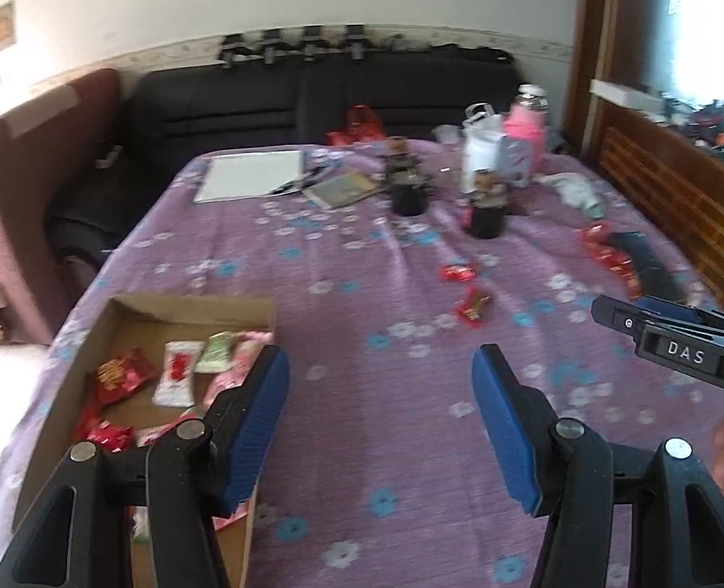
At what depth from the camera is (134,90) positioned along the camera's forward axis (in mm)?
1432

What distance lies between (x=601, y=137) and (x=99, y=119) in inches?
86.66

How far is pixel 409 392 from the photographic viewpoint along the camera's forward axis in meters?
0.36

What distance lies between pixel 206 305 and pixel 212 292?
0.06 m

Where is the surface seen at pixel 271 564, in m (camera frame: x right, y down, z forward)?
(-0.068, 0.201, 0.232)

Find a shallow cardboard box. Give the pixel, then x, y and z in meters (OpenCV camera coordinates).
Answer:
(190,308), at (-0.189, 0.020, 0.403)

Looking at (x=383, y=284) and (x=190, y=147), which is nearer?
(x=383, y=284)

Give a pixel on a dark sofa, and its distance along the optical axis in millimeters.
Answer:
(247, 115), 1458 millimeters

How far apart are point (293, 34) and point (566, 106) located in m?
1.33

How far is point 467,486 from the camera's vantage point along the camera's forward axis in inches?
11.16

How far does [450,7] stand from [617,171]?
1068 millimetres

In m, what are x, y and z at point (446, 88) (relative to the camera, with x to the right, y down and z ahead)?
(0.362, -0.878, 1.490)

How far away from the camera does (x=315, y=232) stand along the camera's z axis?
56.4cm

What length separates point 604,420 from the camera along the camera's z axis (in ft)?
1.03

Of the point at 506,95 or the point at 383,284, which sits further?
the point at 506,95

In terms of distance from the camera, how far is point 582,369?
0.36 meters

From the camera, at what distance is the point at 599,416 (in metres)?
0.32

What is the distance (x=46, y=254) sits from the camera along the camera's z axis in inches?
44.54

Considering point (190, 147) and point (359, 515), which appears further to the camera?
point (190, 147)
